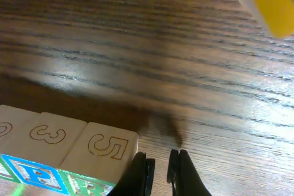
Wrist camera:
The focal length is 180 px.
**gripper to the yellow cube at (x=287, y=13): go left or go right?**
right

